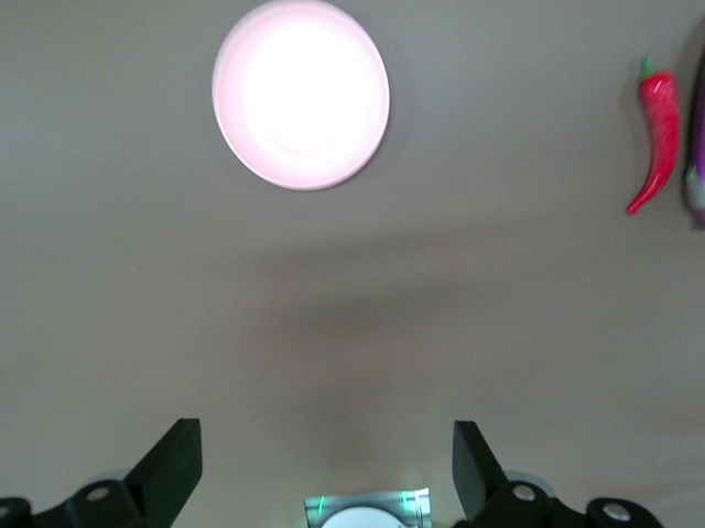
Q1. For this image, determine the depth of the pink plate located at 300,92. [metres] No need to be exact.
A1. 0.49 m

Q2. Range to the spot at 429,281 (metres)? No need to be exact.
A2. 0.56 m

Q3. Check whether the spot at 401,63 lies at a greater depth than the spot at 480,415. Yes or no?
A3. no

Q4. How far is the red chili located at 660,136 from me, looking through this camera (metres)? No need to be exact.
A4. 0.49 m

